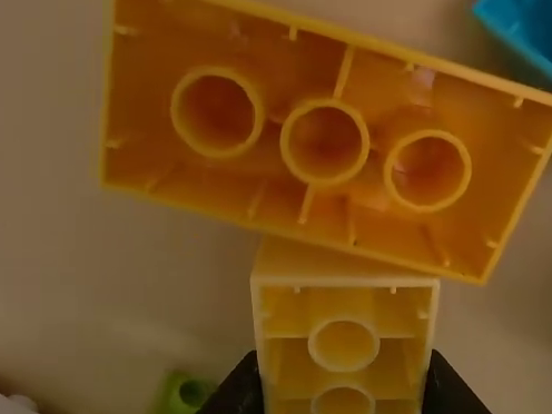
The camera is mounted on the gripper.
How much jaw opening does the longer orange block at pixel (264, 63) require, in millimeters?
32 millimeters
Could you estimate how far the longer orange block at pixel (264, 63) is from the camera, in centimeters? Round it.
7 centimeters
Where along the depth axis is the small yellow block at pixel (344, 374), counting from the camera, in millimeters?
84 millimeters
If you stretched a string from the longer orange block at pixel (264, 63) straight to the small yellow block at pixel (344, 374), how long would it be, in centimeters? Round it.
6 centimeters
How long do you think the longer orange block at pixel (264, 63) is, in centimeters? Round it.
6 centimeters
